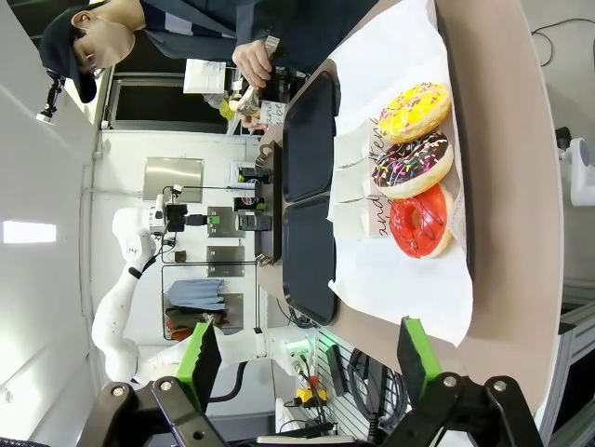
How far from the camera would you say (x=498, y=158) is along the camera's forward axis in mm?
283

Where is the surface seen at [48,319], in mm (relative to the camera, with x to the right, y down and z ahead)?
(-2373, 853, 2501)

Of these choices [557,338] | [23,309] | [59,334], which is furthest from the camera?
[59,334]

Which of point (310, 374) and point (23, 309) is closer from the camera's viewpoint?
point (310, 374)

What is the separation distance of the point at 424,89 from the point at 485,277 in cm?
20.6

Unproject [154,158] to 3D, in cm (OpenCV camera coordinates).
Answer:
(-184.4, -91.6, 400.3)

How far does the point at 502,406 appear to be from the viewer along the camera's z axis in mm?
72

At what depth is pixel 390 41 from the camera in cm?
40.3

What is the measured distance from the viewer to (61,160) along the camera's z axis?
286.5cm

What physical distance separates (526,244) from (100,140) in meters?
4.627

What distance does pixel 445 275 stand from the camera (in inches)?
13.42

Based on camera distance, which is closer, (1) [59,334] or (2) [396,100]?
(2) [396,100]

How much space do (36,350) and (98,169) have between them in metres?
2.434

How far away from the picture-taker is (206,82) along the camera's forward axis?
3.137 m

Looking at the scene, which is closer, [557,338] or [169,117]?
[557,338]

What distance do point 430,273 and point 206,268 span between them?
4065mm

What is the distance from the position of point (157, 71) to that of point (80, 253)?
2608mm

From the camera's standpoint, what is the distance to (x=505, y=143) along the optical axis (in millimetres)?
275

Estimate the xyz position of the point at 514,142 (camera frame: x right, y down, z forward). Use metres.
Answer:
(0.203, -0.083, 0.263)

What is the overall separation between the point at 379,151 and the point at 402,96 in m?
0.084

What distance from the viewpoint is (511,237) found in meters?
0.271

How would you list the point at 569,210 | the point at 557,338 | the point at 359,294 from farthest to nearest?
the point at 569,210 > the point at 359,294 > the point at 557,338

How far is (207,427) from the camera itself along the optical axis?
0.076 meters
